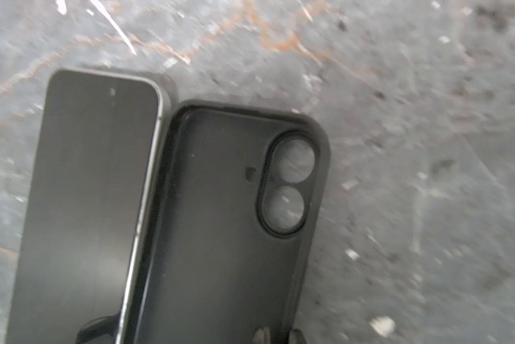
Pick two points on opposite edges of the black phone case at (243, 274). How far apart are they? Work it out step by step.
Actual span: about 7.4 cm
Edges: (143, 254), (301, 286)
Span in the image = sqrt((301 - 143)^2 + (286 - 254)^2) = 161 px
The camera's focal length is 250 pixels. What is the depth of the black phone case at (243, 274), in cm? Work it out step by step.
Depth = focal length * actual span / span in the image = 250 * 7.4 / 161 = 11.5 cm
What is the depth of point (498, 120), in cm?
9.0
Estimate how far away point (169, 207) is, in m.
0.117
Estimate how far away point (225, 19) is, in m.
0.115
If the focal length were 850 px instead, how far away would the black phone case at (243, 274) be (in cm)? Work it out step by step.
Depth = focal length * actual span / span in the image = 850 * 7.4 / 161 = 39.1 cm
